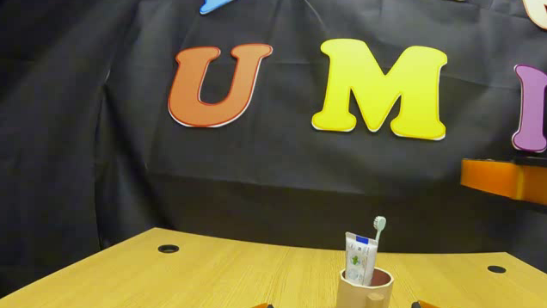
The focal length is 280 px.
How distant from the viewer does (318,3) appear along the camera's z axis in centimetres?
73.1

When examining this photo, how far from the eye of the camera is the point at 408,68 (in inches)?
24.78

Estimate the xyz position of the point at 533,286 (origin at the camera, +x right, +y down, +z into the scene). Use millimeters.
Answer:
(535, 304, 314)

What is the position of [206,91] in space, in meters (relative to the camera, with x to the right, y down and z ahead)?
(-0.192, -0.199, 0.742)

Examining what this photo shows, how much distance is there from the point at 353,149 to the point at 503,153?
41.5cm

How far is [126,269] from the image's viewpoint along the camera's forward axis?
434mm

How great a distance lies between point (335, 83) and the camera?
672mm

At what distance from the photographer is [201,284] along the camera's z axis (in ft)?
1.378

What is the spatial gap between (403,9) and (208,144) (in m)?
0.711

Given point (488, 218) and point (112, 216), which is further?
point (112, 216)

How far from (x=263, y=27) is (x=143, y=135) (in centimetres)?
48.4

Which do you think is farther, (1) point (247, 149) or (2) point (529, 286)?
(1) point (247, 149)

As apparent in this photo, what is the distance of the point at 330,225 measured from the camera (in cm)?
63.5

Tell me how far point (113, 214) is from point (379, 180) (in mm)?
770

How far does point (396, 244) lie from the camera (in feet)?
1.974

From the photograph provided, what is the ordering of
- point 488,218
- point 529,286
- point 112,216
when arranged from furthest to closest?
point 112,216
point 488,218
point 529,286

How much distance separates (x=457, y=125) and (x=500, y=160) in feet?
0.533

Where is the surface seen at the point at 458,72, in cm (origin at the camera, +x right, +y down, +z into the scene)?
(47.6, -27.9, 59.8)

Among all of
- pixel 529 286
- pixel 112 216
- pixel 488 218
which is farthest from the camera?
pixel 112 216

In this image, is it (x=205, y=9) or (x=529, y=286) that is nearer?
(x=529, y=286)

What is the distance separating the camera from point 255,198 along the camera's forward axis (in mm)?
673

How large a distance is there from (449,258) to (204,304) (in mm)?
588

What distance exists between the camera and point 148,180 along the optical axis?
28.69 inches
